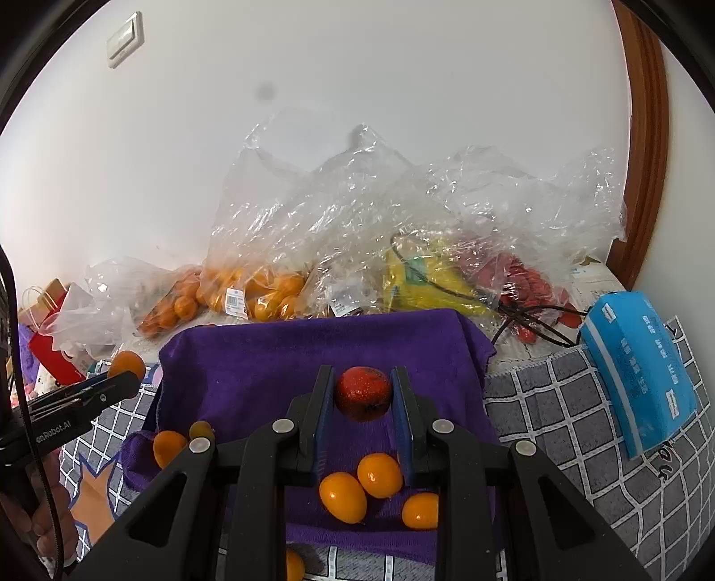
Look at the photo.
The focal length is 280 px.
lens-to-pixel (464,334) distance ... 242 millimeters.
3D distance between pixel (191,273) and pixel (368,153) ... 343 millimeters.
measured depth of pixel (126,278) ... 271 millimeters.
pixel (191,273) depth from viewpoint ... 405 millimeters.
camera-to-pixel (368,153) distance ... 297 millimeters.
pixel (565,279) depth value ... 271 millimeters.
